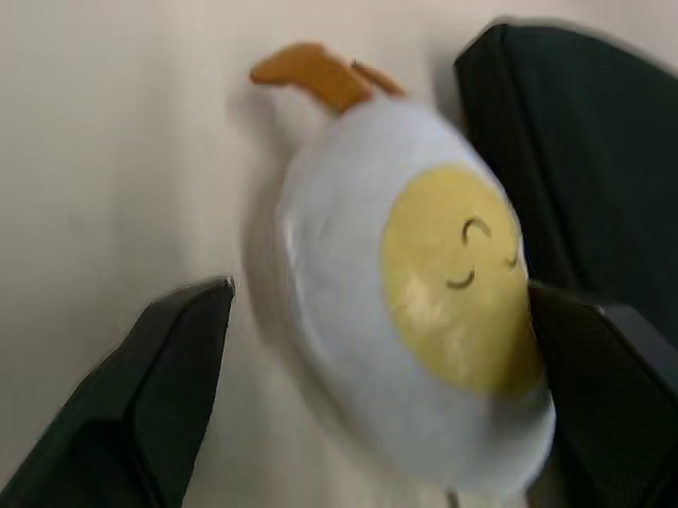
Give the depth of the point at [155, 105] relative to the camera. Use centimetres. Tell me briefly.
Its depth is about 11.7 cm.
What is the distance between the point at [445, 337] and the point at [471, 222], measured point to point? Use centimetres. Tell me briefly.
Estimated: 2.8 cm.
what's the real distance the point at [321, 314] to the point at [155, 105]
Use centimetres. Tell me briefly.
Close to 8.0 cm.
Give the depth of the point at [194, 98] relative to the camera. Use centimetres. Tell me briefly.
It's roughly 12.4 cm from the lens.
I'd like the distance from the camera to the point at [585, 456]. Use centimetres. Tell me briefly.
Maybe 7.5 cm.
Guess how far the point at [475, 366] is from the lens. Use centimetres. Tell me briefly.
Approximately 8.7 cm.
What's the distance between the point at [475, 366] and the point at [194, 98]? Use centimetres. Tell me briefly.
My estimate is 10.7 cm.
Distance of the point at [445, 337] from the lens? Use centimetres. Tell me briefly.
Roughly 8.6 cm from the viewpoint.
